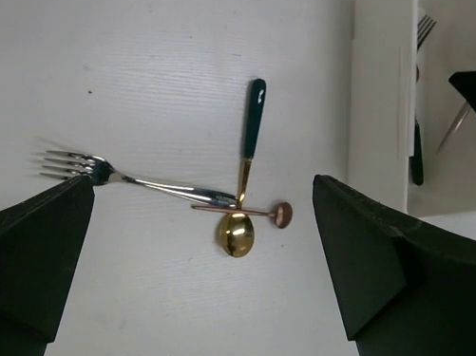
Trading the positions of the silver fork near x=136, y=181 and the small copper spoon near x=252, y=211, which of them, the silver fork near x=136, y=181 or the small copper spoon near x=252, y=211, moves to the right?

the silver fork

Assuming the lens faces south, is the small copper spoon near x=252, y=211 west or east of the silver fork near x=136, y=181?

west

